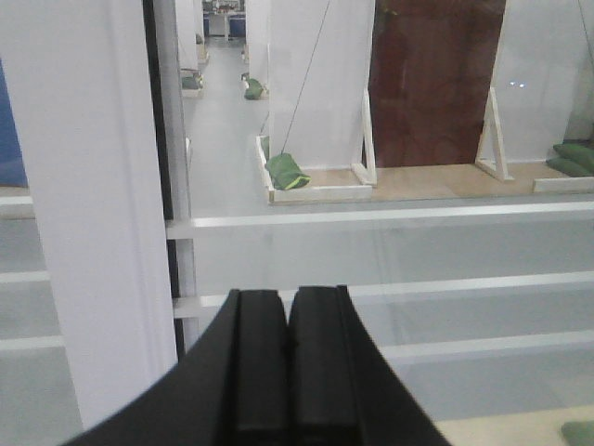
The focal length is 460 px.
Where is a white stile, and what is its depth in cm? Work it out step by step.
Location: (94, 233)
Edges: (35, 215), (162, 201)
Span in the image = √((162 - 35)² + (215 - 201)²) = 128 px
Real span ≈ 7.9 cm
Depth = focal length × real span / span in the image = 460 × 7.9 / 128 = 28.4 cm
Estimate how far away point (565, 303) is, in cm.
38.9
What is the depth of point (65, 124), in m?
0.275
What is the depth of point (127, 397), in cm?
35.5
